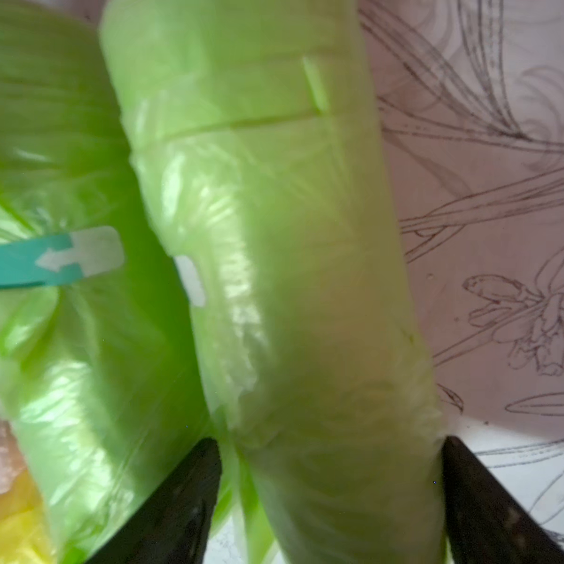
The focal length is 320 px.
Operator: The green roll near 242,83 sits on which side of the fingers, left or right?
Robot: left
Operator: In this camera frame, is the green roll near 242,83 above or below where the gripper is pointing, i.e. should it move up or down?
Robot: up
